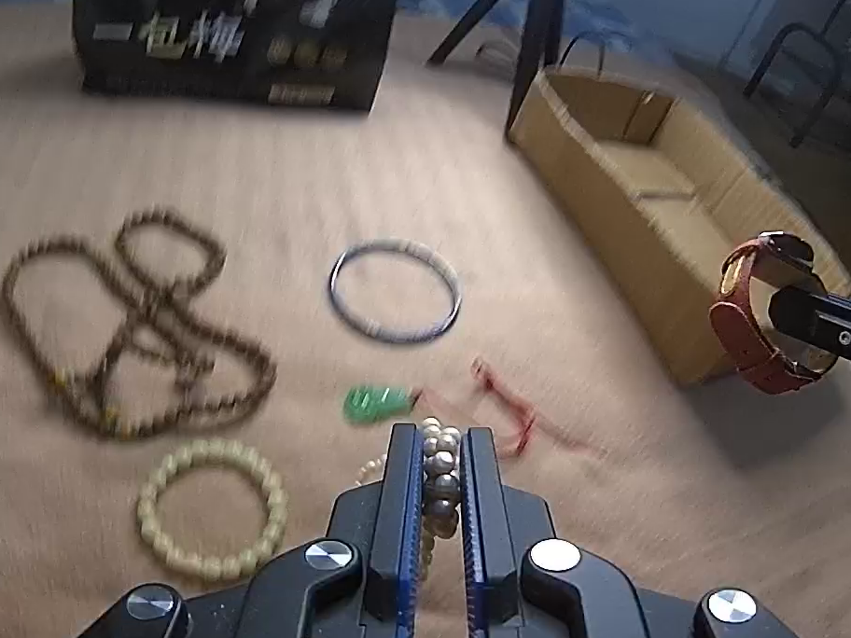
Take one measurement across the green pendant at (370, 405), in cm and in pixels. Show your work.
Physical size ≈ 3.3 cm
Edge pixels: (343, 405), (413, 405)
Size in the image = 413 − 343 = 70 px
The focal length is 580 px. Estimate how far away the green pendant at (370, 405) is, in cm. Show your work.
Distance from the camera = focal length × physical size ÷ size in the image = 580 × 3.3 ÷ 70 = 27.3 cm
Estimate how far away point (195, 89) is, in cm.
37.3
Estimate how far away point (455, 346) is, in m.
0.30
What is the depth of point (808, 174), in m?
1.55
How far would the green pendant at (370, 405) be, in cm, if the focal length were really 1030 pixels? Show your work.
Distance from the camera = focal length × physical size ÷ size in the image = 1030 × 3.3 ÷ 70 = 48.6 cm
